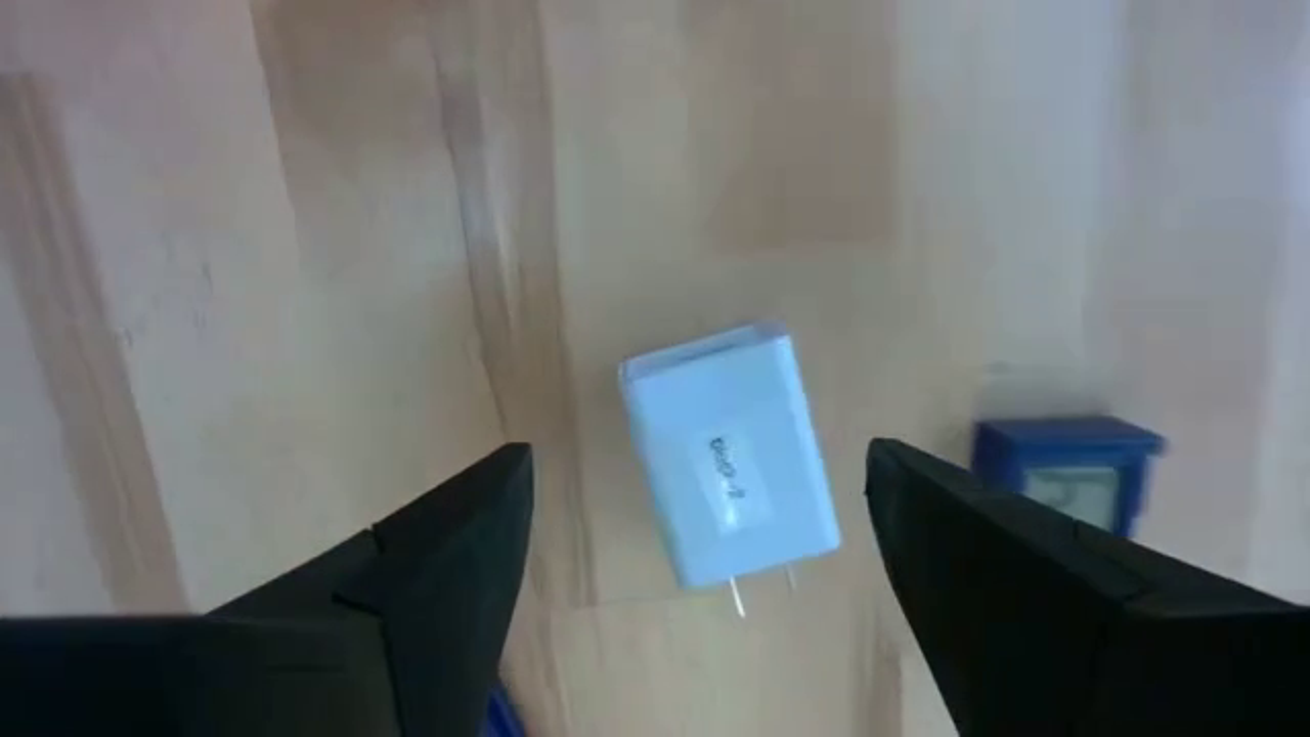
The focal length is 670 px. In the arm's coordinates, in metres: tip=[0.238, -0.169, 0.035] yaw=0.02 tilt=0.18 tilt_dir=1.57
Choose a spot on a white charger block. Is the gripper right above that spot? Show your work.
White charger block: at (725, 441)
Where the gripper would land: (703, 431)
Error right in the image ≈ 0.005 m
Error up in the image ≈ -0.002 m
Image right, in the arm's axes = (cos(yaw), sin(yaw)) = (cos(0.02), sin(0.02)) = (1.000, 0.020)
Image up, in the arm's axes = (-sin(yaw), cos(yaw)) = (-0.020, 1.000)
Move = error right · image right + error up · image up = 0.005 · (1.000, 0.020) + (-0.002) · (-0.020, 1.000) = (0.005, -0.002) m
Goal = tip + move = (0.238, -0.169) + (0.005, -0.002) = (0.243, -0.171) m
Distance to move = √(0.005² + (-0.002)²) = 0.005 m
Lined up (within 0.02 m)? 0.005 < 0.02, so yes
